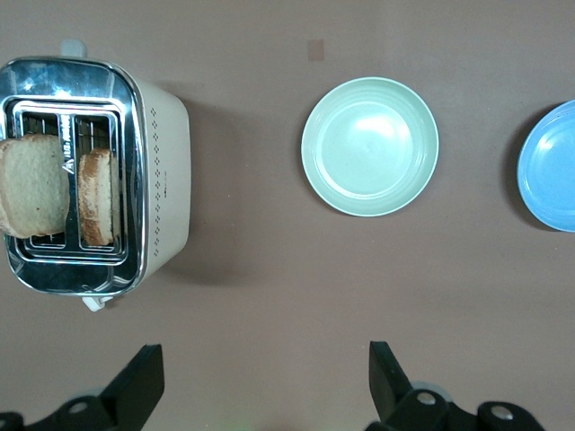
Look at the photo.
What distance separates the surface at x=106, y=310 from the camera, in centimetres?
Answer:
57.1cm
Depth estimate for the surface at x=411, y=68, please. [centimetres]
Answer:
50.8cm
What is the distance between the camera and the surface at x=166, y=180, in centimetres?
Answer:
41.6cm
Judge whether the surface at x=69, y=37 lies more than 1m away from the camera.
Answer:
No
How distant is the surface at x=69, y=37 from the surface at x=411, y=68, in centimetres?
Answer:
50.2cm
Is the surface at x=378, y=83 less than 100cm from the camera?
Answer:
Yes
